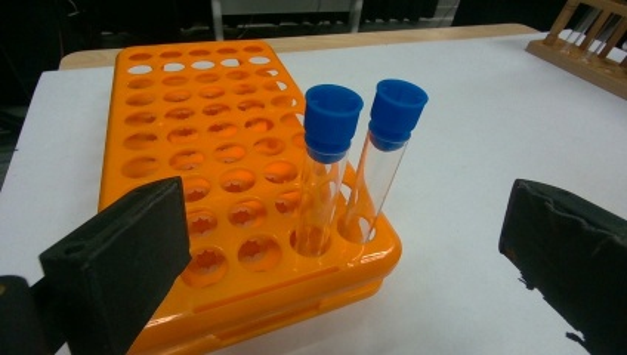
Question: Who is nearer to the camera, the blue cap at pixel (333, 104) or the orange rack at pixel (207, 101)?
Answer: The blue cap.

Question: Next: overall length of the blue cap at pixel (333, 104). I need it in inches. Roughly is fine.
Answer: 1 inch.

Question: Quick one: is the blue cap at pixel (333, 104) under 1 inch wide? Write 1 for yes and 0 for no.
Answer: 1

